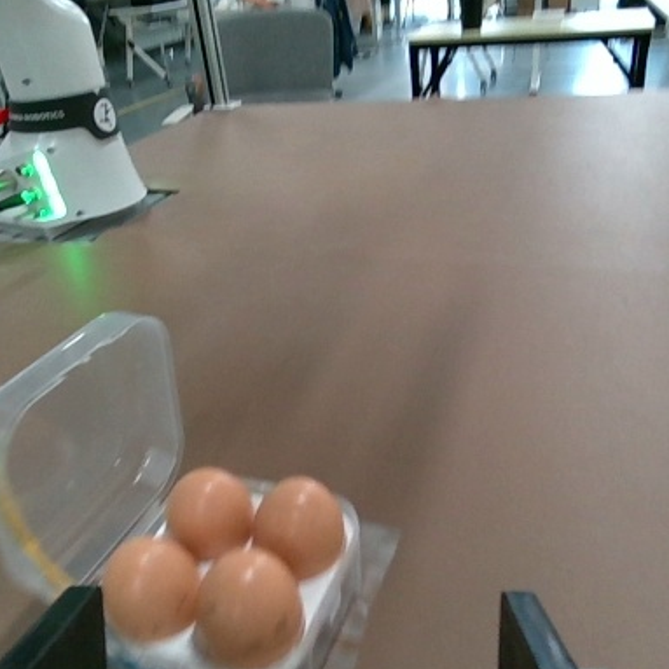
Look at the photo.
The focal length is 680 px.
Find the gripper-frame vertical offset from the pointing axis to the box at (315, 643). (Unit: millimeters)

It's 63 millimeters down.

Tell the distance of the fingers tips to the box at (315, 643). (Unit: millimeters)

About 112 millimeters straight-line.

